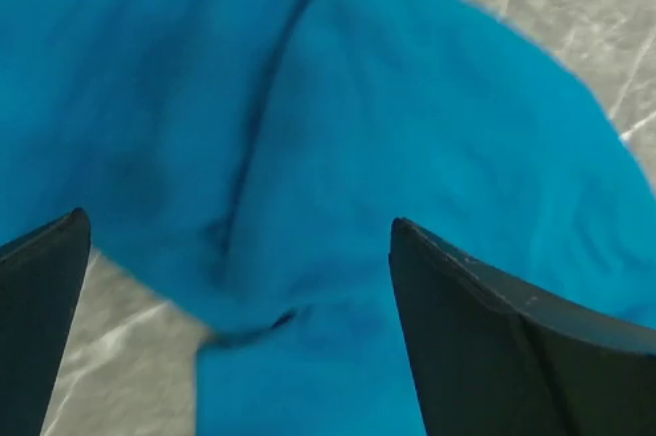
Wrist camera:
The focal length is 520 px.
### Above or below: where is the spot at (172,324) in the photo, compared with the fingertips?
below

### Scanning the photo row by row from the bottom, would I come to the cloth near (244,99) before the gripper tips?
no

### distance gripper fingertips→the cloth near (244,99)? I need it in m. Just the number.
0.099

